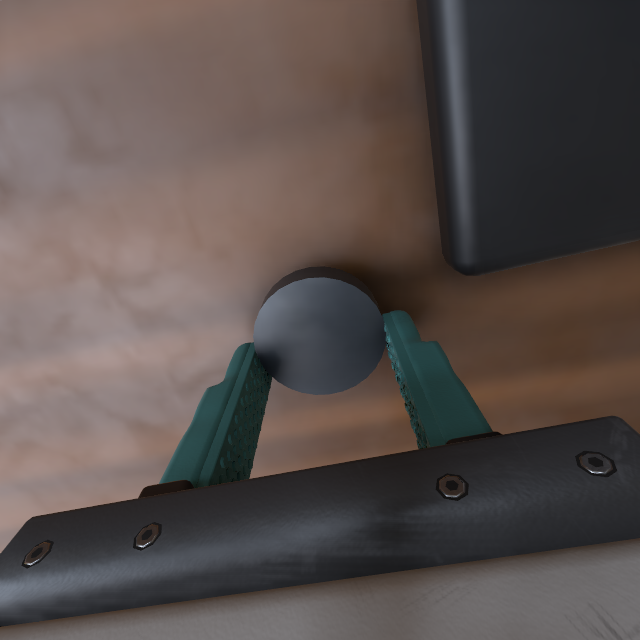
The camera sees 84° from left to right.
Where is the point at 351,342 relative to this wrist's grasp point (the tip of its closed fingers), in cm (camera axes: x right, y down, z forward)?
(1.0, -0.3, -1.7)

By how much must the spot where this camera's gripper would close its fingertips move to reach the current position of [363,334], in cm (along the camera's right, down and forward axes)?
(1.4, -0.6, -1.7)

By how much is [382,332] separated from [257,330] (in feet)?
0.158

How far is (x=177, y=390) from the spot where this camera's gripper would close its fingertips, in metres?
0.077

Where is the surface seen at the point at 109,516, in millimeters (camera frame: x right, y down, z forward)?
(-39, 36, 66)

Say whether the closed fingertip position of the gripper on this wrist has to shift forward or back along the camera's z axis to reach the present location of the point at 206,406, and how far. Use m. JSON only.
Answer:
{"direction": "back", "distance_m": 0.038}

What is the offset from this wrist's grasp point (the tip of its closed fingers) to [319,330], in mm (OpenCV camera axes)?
(-2, -8, -19)

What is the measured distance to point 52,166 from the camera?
0.131 meters

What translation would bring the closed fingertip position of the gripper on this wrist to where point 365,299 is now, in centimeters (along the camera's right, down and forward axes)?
(1.5, -1.9, -2.0)

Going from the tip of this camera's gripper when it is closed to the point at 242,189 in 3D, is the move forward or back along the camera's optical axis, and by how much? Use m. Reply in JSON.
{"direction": "back", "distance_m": 0.018}

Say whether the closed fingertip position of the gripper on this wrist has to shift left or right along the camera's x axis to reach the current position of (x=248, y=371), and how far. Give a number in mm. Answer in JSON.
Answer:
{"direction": "left", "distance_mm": 28}

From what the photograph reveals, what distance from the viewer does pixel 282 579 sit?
0.158 ft

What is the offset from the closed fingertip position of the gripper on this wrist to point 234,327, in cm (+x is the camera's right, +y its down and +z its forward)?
(-4.0, -0.8, 0.6)

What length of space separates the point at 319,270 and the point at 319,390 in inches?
1.96

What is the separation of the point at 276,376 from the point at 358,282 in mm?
51

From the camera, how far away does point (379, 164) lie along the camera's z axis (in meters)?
0.130

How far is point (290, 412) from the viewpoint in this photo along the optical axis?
17.8 centimetres

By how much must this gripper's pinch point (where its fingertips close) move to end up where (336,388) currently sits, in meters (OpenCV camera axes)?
(0.005, 0.017, -0.004)

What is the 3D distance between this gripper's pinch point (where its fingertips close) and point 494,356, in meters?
0.079

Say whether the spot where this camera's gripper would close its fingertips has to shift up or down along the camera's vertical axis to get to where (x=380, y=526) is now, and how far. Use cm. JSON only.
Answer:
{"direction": "down", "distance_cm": 1.8}
